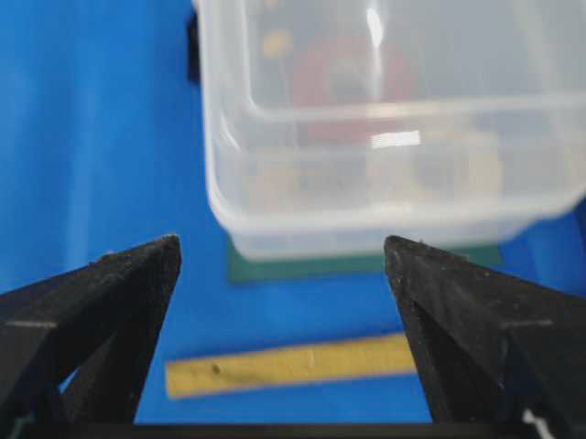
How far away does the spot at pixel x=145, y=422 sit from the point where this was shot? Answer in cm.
~32 centimeters
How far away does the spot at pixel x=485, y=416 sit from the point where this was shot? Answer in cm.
~11 centimeters
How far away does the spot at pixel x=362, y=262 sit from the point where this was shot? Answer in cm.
~35 centimeters
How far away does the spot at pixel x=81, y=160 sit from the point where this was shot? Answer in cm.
~38 centimeters
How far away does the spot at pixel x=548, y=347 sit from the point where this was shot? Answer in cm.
~8 centimeters
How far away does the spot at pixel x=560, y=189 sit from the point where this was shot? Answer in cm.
~31 centimeters
